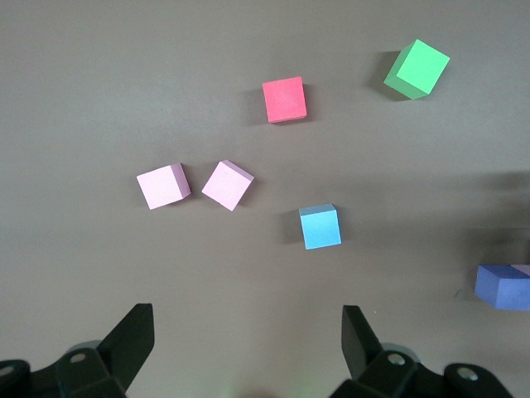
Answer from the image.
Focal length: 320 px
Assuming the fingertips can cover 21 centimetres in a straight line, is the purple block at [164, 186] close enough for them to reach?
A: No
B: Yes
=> A
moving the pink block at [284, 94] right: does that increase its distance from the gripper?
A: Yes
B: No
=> A
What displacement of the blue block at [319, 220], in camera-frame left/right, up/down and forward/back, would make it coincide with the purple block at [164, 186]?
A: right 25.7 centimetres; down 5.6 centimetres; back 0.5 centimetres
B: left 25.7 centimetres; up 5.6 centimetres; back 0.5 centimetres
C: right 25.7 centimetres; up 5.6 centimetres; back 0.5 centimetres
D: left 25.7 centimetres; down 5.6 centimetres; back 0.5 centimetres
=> B
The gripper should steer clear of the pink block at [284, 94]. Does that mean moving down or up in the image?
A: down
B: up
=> A
